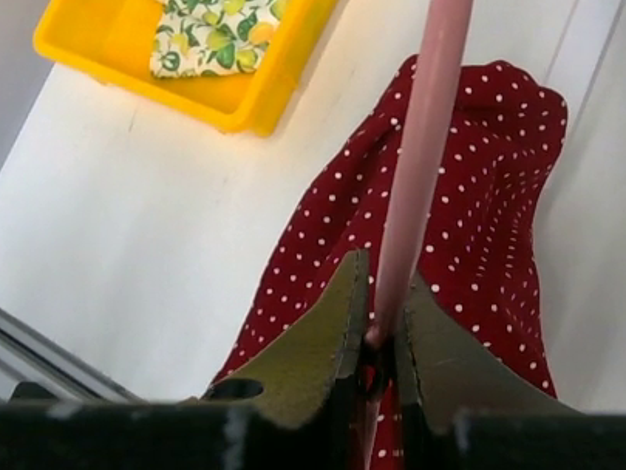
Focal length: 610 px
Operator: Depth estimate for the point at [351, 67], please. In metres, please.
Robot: 0.516m
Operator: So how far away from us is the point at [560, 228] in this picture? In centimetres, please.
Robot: 42.6cm
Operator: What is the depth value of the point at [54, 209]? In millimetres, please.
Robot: 595mm
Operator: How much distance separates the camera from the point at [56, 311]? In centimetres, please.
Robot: 56.5cm
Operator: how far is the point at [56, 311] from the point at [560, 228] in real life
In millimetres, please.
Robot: 439mm
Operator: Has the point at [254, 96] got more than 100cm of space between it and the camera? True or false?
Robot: false
